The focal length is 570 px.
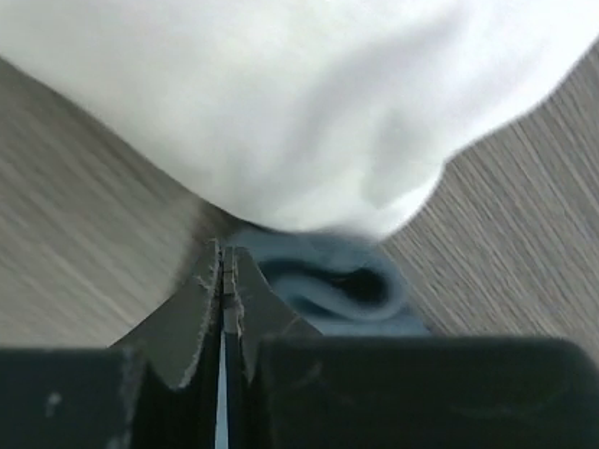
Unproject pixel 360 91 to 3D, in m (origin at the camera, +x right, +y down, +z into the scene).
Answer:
(0.016, -0.035, 0.151)

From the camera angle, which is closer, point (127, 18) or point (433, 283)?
point (127, 18)

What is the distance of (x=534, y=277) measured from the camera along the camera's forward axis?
0.772 feet

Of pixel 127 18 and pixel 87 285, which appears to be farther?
pixel 87 285

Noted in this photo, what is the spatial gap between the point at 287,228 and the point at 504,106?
6.9 centimetres

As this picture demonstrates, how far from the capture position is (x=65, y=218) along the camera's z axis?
16.2cm

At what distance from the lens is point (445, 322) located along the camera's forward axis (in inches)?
8.89

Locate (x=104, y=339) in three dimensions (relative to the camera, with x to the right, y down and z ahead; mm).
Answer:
(-63, 37, 179)

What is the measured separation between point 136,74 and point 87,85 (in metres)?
0.013

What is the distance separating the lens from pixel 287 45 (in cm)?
14.3

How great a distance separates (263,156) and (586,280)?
0.529ft

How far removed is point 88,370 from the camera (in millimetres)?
33

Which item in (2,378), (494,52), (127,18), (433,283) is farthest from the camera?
(433,283)

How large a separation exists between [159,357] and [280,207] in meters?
0.093

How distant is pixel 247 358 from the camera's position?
0.074m

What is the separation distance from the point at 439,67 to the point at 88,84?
9.1 cm

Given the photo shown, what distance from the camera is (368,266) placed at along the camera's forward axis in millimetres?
191

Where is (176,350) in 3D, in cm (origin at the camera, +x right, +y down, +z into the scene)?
(-1.8, 1.8, 8.0)

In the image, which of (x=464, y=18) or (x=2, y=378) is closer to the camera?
(x=2, y=378)

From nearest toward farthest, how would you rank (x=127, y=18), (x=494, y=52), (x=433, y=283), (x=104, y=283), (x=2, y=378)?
(x=2, y=378), (x=127, y=18), (x=494, y=52), (x=104, y=283), (x=433, y=283)

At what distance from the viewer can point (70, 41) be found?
0.132m

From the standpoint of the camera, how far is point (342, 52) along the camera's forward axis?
0.146 metres

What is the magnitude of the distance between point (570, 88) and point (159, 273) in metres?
0.160
